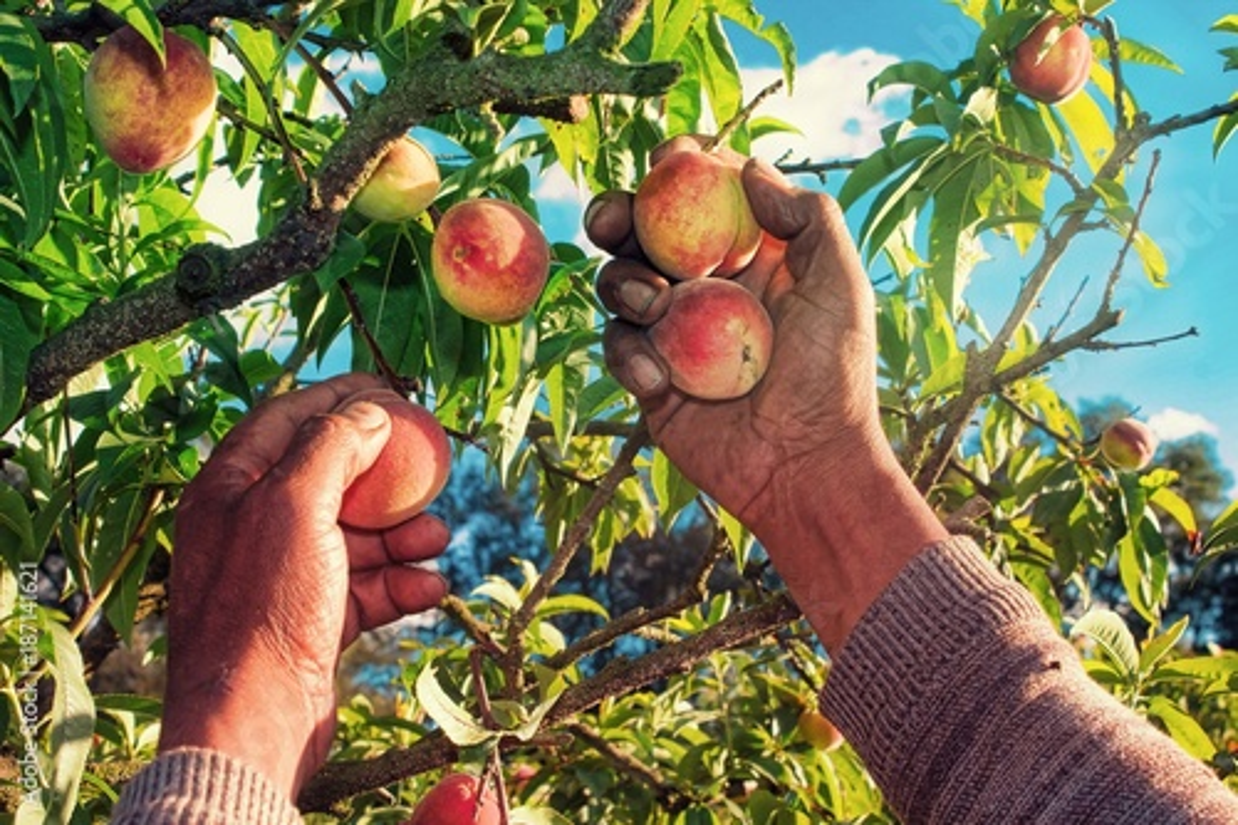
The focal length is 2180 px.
The length of the ribbed cuff located at (x=932, y=660) is about 10.4 centimetres.
In reality, the peach located at (x=149, y=100) is 6.9 centimetres wide.
The segment joining the ribbed cuff located at (x=932, y=660) and the peach located at (x=149, y=100) has a length of 47.9 centimetres.
